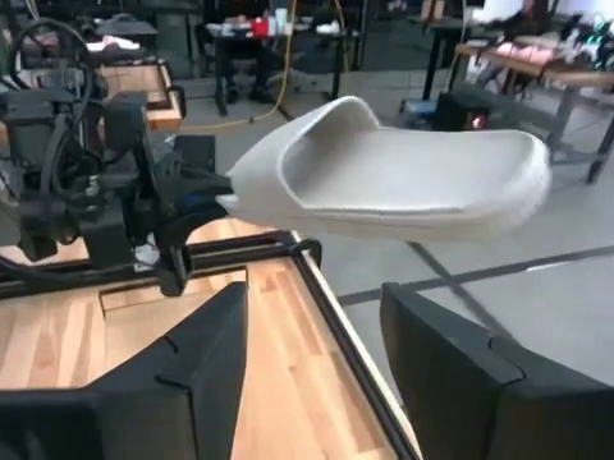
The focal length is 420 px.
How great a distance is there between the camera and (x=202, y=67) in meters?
4.464

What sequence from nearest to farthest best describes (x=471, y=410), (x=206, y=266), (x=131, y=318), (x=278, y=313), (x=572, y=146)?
1. (x=471, y=410)
2. (x=131, y=318)
3. (x=278, y=313)
4. (x=206, y=266)
5. (x=572, y=146)

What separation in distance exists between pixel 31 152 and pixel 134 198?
3.90 inches

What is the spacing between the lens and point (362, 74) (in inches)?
208.99

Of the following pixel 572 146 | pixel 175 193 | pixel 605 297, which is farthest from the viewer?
pixel 572 146

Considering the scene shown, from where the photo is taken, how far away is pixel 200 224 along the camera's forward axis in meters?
0.356

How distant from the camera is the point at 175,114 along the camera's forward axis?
1.684 metres

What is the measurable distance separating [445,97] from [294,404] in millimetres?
3456

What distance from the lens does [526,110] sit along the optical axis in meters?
3.139

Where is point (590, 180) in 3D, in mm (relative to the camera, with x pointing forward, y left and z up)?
(3390, -2233, 390)

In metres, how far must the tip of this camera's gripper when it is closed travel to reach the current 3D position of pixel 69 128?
0.328

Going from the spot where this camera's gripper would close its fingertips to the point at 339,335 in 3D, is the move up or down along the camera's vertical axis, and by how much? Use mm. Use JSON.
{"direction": "down", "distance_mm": 167}

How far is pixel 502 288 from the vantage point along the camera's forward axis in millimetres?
2240

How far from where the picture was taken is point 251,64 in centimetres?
436.8

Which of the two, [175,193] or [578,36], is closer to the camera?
[175,193]

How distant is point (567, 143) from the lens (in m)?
3.246

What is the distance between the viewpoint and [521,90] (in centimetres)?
338.2

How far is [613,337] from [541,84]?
2011 mm

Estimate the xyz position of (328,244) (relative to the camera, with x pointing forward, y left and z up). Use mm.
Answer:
(2479, -120, -86)

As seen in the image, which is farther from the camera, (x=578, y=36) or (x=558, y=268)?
(x=578, y=36)

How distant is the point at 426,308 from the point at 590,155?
3855 millimetres

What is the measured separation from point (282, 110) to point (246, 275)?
12.677 ft

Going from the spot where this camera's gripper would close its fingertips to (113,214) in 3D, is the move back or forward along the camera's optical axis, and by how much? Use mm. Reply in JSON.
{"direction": "forward", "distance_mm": 199}

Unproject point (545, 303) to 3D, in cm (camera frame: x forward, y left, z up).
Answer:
(215.4, -119.7, -37.0)

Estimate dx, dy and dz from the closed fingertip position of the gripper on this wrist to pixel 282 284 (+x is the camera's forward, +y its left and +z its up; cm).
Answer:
(74.3, 5.6, -9.3)

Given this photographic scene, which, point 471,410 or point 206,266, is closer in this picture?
point 471,410

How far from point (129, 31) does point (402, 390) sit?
2.849 meters
